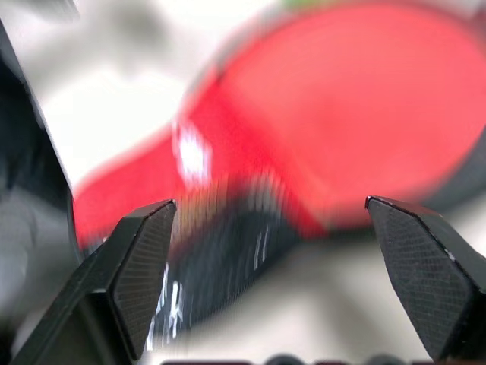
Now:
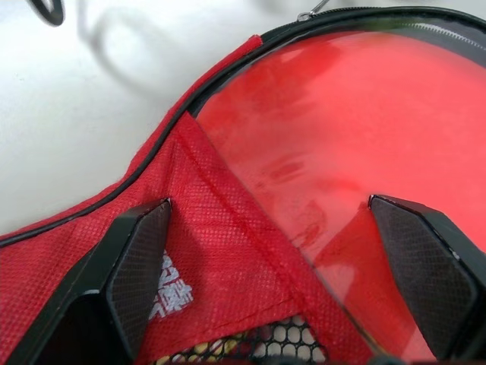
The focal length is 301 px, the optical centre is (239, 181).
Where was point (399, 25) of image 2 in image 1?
out of view
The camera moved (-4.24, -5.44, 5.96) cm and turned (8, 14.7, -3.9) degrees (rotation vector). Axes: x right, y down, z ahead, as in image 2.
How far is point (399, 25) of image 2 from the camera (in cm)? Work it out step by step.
In image 1: out of view, so can't triangulate
Depth by eye: about 13.1 cm
